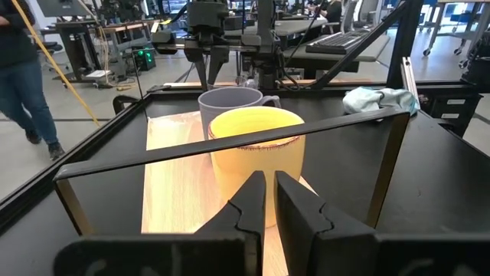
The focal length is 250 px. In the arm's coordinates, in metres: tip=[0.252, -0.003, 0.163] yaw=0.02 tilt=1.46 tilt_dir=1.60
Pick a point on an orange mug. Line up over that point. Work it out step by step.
Orange mug: pixel (256, 162)
Spot straight below the gripper: below the image
Error right in the image ≈ -0.004 m
Error up in the image ≈ 0.078 m
Image right, in the arm's axes = (cos(yaw), sin(yaw)) = (cos(0.02), sin(0.02)) = (1.000, 0.020)
Image up, in the arm's axes = (-sin(yaw), cos(yaw)) = (-0.020, 1.000)
Move = error right × image right + error up × image up = -0.004 × (1.000, 0.020) + 0.078 × (-0.020, 1.000) = (-0.006, 0.078) m
Goal = tip + move = (0.252, -0.003) + (-0.006, 0.078) = (0.246, 0.075) m
Length of the move = √((-0.006)² + 0.078²) = 0.078 m
Lined up before the move (within 0.02 m)? 0.078 ≥ 0.02, so no
